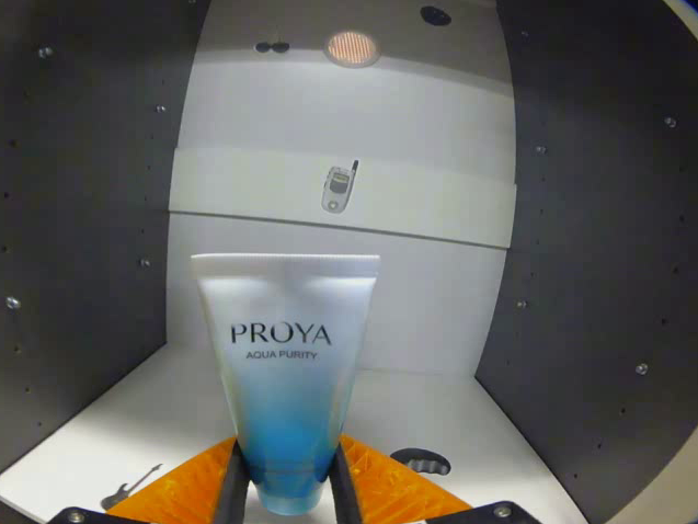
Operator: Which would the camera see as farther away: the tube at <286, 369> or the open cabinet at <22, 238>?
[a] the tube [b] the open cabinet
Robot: b
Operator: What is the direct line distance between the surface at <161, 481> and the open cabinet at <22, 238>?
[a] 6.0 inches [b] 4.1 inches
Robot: a
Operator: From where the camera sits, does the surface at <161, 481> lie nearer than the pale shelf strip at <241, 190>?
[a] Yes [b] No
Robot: a
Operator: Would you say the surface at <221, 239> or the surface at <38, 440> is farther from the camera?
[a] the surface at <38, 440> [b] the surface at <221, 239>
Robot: b
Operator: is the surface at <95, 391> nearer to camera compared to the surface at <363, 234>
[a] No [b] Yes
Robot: b
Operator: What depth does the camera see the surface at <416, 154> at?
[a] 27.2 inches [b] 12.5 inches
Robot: b
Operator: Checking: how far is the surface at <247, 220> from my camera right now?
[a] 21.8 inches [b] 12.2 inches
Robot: b
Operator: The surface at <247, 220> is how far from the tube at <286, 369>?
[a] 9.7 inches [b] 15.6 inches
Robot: a
